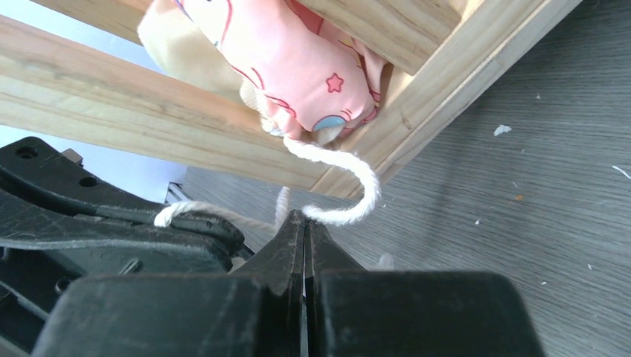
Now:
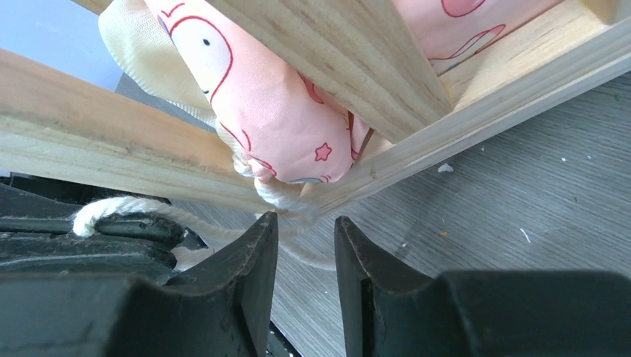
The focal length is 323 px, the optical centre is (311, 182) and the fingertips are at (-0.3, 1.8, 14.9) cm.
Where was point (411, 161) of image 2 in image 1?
[442, 100]
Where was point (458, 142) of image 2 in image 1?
[487, 64]
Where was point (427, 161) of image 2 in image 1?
[461, 98]
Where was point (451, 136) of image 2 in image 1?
[475, 57]
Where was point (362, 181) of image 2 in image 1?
[398, 135]
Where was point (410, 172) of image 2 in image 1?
[447, 118]
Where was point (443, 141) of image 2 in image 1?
[469, 66]
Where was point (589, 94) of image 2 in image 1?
out of view
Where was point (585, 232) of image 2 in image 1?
out of view
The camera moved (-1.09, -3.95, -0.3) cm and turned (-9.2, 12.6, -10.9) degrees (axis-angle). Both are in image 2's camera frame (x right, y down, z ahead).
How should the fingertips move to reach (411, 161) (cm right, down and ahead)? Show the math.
In image 1: (442, 100)
Lens distortion: small
Corrected for the turn = (442, 100) rotated by (9.2, -12.6, 10.9) degrees = (387, 70)
Parallax in y = 70 - 161 = -91 px
Pixels from centre = 70 - 182 = -112 px
Depth = (focal length * move down - pixels from centre * move ahead) / parallax = (323 * (-3.95) - (-112) * (-0.3)) / (-91) = (-1275.85 - 33.6) / (-91) = -1309.45 / (-91) = 14.4 cm
Right of the camera = (x - centre x) * depth / focal length = (411 - 311) * 14.4 / 323 = 4.5 cm
Down from the camera = (y - centre y) * depth / focal length = (161 - 182) * 14.4 / 323 = -0.9 cm
Offset = (right, down, depth) - fingertips = (4.5, -0.9, 14.4) - (-0.3, 1.8, 14.9) = (4.8, -2.7, -0.5) cm
Would closing now pinch that exact spot? no
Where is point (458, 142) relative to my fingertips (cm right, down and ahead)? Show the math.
In image 1: (487, 64)
Lens distortion: small
Corrected for the turn = (487, 64) rotated by (9.2, -12.6, 10.9) degrees = (434, 45)
Parallax in y = 45 - 142 = -97 px
Pixels from centre = 45 - 182 = -137 px
Depth = (focal length * move down - pixels from centre * move ahead) / parallax = (323 * (-3.95) - (-137) * (-0.3)) / (-97) = (-1275.85 - 41.1) / (-97) = -1316.95 / (-97) = 13.6 cm
Right of the camera = (x - centre x) * depth / focal length = (458 - 311) * 13.6 / 323 = 6.2 cm
Down from the camera = (y - centre y) * depth / focal length = (142 - 182) * 13.6 / 323 = -1.7 cm
Offset = (right, down, depth) - fingertips = (6.2, -1.7, 13.6) - (-0.3, 1.8, 14.9) = (6.5, -3.5, -1.3) cm
Would closing now pinch that exact spot? no
